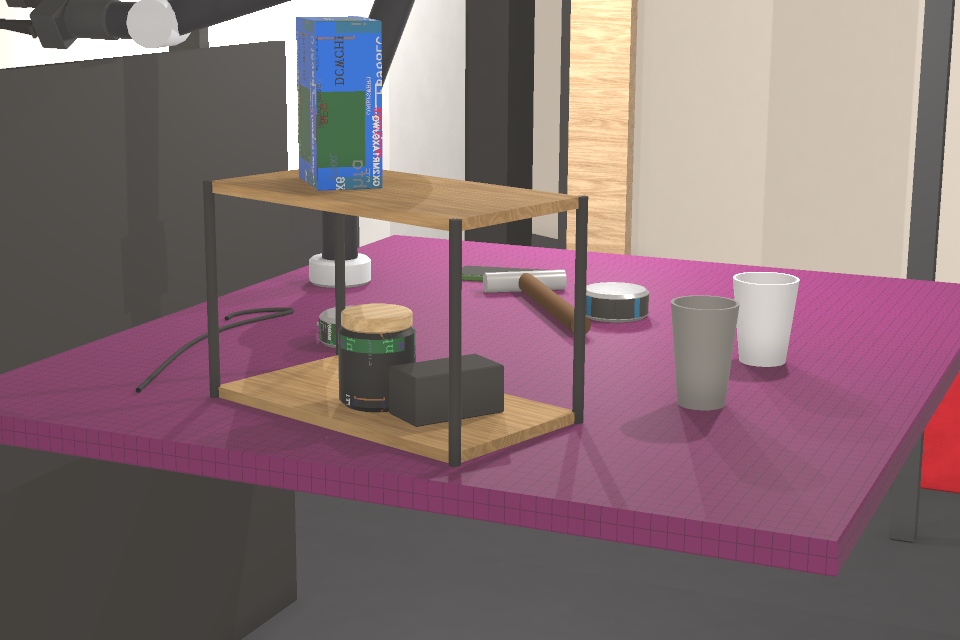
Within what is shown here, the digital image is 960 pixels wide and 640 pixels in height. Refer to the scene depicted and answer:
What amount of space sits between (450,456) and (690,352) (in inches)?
11.97

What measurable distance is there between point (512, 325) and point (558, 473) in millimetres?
569

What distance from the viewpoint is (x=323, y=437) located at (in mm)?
1548

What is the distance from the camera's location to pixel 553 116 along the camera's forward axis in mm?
6213

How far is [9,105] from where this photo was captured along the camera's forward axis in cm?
203.4

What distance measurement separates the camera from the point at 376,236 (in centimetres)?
360.8

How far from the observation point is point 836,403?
5.487ft

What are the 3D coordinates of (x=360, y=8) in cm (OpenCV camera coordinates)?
(-25.8, -67.2, 350.8)

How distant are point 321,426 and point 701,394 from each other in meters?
0.383

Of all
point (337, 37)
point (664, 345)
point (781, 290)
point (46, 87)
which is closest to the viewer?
point (337, 37)

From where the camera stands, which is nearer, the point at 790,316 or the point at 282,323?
the point at 790,316

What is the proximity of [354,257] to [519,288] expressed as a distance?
23.3 centimetres

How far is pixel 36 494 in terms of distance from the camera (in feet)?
7.083

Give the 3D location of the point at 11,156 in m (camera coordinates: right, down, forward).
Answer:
(-0.590, -0.206, 2.047)

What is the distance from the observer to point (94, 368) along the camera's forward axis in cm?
179.0

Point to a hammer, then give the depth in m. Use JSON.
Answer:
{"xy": [536, 291], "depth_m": 2.100}

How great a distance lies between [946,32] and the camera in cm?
291.3
